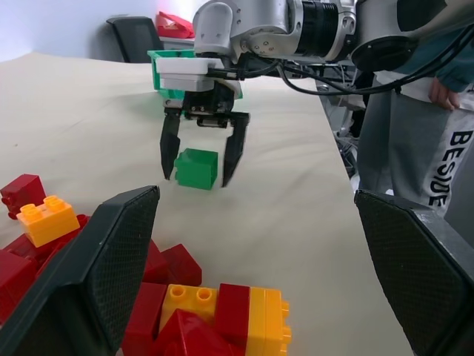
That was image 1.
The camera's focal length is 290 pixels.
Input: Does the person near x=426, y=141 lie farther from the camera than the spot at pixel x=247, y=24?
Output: Yes
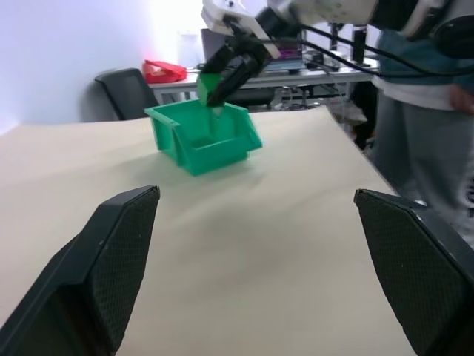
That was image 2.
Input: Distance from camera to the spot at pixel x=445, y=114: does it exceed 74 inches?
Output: No
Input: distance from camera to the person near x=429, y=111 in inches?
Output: 32.1
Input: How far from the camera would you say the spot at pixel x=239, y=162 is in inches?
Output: 17.2
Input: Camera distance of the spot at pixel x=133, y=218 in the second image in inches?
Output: 3.1
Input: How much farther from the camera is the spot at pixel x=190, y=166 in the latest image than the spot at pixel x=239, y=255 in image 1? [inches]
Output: 6.6
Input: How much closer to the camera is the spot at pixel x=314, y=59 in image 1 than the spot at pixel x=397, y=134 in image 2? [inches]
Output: 23.5
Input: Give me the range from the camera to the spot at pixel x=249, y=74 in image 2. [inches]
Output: 14.4
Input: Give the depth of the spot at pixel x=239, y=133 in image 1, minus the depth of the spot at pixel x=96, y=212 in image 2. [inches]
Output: 8.9
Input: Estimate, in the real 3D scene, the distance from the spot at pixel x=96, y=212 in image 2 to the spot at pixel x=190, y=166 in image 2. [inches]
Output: 12.9
